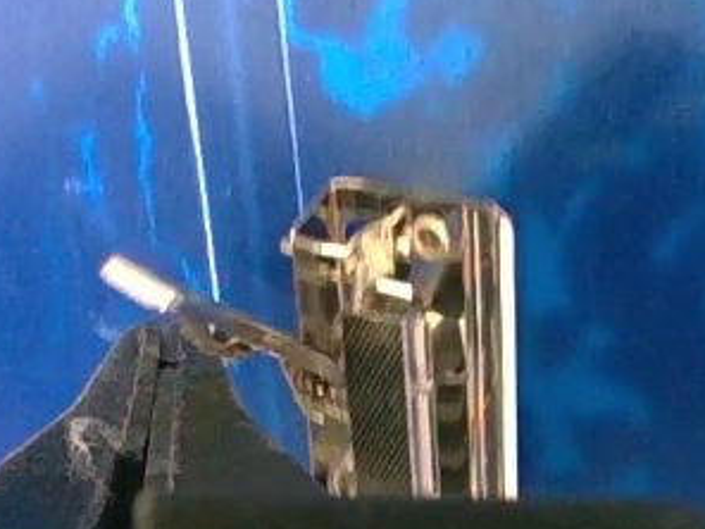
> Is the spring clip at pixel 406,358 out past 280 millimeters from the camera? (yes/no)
no
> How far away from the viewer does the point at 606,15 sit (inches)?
5.0 inches
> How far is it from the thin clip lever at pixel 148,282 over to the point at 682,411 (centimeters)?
8.6 centimeters
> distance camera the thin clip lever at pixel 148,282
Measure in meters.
0.175 meters
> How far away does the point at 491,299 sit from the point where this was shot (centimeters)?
14.5 centimeters
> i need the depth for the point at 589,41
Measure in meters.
0.128 meters
